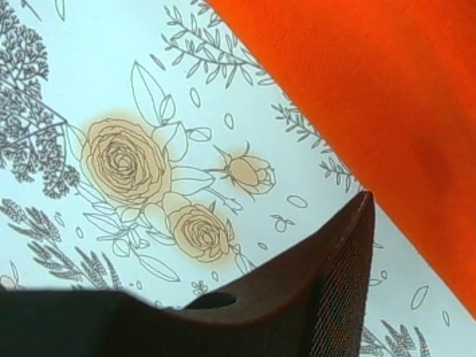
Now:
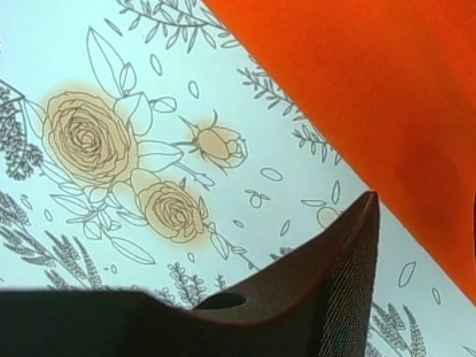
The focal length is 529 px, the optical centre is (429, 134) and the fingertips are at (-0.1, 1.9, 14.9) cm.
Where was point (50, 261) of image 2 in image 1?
[77, 275]
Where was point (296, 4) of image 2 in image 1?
[330, 50]
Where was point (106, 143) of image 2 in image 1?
[142, 167]
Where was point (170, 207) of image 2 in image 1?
[199, 228]
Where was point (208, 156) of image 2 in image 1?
[238, 182]
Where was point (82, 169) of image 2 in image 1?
[116, 191]
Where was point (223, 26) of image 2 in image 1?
[260, 65]
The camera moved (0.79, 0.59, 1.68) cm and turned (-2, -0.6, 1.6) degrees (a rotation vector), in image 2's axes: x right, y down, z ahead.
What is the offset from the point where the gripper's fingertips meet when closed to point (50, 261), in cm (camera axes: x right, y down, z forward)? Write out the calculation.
Same point in image 1: (77, 275)
Lens distortion: small
With the camera's turn undone = (77, 275) rotated by (2, 0.6, -1.6) degrees = (92, 264)
Shift in x = 92 − 50 = 42 px
Pixels from centre = 92 − 429 = -337 px
Depth = (focal length × move right − pixels from centre × move ahead) / shift = (529 × 0.79 − (-337) × 1.68) / 42 = (417.91 − (-566.16)) / 42 = 984.07 / 42 = 23.4 cm
Right of the camera ≈ -17.0 cm
Down from the camera ≈ 5.7 cm
Offset = (right, down, depth) − fingertips = (-17.0, 5.7, 23.4) − (-0.1, 1.9, 14.9) = (-16.9, 3.8, 8.5) cm
Would closing now pinch that exact spot? no
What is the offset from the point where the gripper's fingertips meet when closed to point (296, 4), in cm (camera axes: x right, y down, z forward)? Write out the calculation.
Same point in image 1: (330, 50)
Lens distortion: small
With the camera's turn undone = (330, 50) rotated by (2, 0.6, -1.6) degrees = (333, 34)
Shift in x = 333 − 296 = 37 px
Pixels from centre = 333 − 429 = -96 px
Depth = (focal length × move right − pixels from centre × move ahead) / shift = (529 × 0.79 − (-96) × 1.68) / 37 = (417.91 − (-161.28)) / 37 = 579.19 / 37 = 15.7 cm
Right of the camera = (x − centre x) × depth / focal length = (296 − 429) × 15.7 / 529 = -3.9 cm
Down from the camera = (y − centre y) × depth / focal length = (4 − 134) × 15.7 / 529 = -3.9 cm
Offset = (right, down, depth) − fingertips = (-3.9, -3.9, 15.7) − (-0.1, 1.9, 14.9) = (-3.8, -5.8, 0.8) cm
Would closing now pinch that exact spot? no
